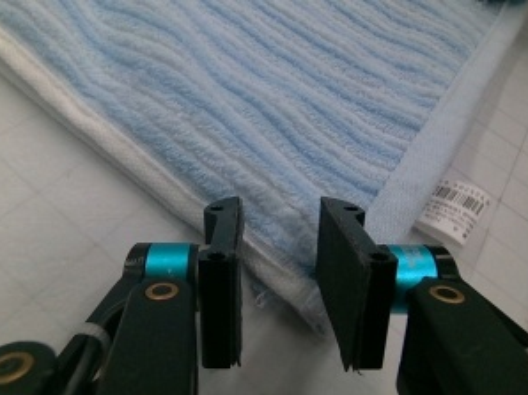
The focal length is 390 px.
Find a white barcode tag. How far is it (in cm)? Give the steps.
Location: (454, 208)
Endpoints: (430, 198), (475, 223)
Apparent span = sqrt((475 - 430)**2 + (223 - 198)**2) = 51 px
Real span ~ 1.9 cm
Depth = focal length * real span / apparent span = 390 * 1.9 / 51 = 14.5 cm
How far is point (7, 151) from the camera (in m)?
0.114
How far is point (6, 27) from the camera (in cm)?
13.4
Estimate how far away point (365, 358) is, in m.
0.073
